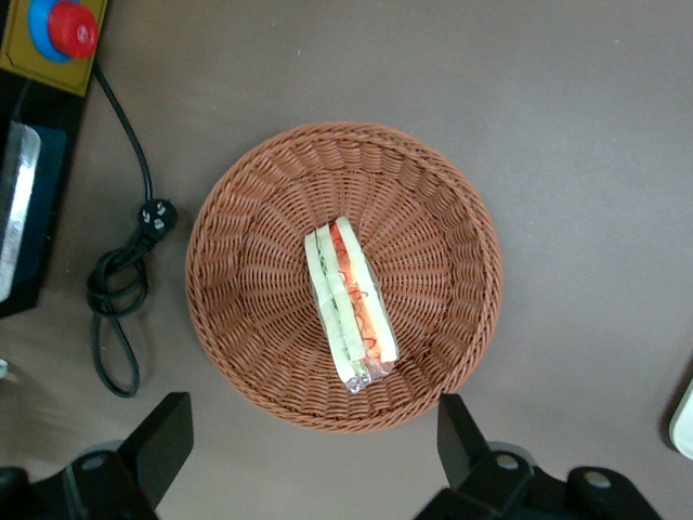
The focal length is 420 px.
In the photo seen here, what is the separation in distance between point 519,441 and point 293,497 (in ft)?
0.87

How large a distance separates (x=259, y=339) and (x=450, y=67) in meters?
0.33

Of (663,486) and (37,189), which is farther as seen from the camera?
(663,486)

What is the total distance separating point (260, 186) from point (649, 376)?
17.72 inches

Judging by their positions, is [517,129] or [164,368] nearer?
[517,129]

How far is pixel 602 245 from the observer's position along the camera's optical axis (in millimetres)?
424

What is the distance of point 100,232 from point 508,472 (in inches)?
18.37

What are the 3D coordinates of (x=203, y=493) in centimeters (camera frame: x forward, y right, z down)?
(49.2, -17.3, 26.9)

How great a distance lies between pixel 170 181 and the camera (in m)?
0.43

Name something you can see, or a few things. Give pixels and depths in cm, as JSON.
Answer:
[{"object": "basket", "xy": [244, 195], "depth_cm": 39.5}, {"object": "sandwich", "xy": [349, 303], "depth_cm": 34.8}]

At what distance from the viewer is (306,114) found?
0.41 m

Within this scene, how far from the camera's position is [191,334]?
459 mm

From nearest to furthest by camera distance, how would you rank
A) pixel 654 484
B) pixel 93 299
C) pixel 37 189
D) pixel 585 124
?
pixel 37 189 < pixel 585 124 < pixel 93 299 < pixel 654 484

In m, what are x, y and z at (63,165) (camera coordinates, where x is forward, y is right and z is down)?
(0.414, -0.284, -0.100)

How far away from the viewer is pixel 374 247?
413 millimetres

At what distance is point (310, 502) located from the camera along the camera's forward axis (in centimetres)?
48.8

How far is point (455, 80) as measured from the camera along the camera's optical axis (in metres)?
0.40

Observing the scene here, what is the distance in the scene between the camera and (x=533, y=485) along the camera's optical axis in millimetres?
99
